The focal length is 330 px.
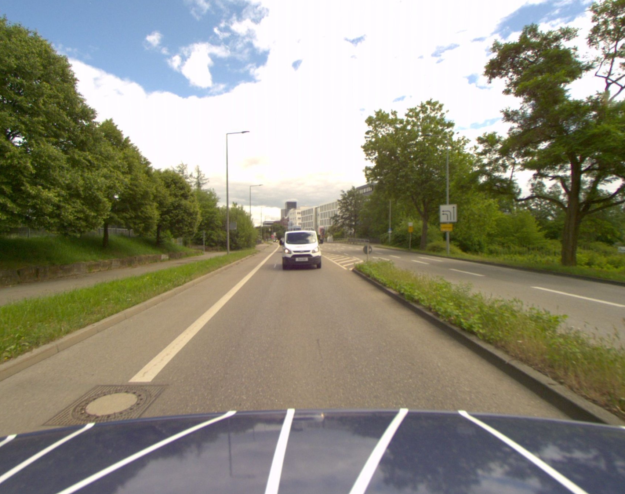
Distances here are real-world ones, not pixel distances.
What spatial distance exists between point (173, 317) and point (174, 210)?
25.7 meters

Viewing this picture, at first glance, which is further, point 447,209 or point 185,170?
point 185,170

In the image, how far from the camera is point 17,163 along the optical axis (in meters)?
11.9

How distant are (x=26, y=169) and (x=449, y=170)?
28914 mm

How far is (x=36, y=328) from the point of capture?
575 centimetres

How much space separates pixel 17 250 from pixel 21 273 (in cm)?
380

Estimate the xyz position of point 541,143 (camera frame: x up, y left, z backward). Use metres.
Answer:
(4.87, -10.72, -16.42)

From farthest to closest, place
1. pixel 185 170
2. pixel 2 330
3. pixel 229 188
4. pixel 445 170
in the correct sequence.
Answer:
pixel 185 170 > pixel 445 170 > pixel 229 188 > pixel 2 330

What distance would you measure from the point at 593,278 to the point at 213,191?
49.7 metres

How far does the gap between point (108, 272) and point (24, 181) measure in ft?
29.8

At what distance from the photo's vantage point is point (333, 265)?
62.4ft

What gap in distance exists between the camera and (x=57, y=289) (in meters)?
12.6

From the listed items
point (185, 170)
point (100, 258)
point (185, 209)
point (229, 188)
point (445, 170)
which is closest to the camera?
point (100, 258)

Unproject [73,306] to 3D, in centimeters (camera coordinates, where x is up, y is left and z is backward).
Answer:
(-135, 543, -724)

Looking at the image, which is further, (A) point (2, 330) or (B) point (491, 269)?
(B) point (491, 269)

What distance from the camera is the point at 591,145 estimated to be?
12.9 metres

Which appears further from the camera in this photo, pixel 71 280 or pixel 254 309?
pixel 71 280

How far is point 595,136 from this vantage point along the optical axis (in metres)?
12.8

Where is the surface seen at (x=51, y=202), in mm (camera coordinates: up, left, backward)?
(1734, 10147, -12263)

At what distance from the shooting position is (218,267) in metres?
17.2

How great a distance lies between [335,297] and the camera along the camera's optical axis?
8.89 metres

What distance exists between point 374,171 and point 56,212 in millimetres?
27060

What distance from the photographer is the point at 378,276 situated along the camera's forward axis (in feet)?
35.4
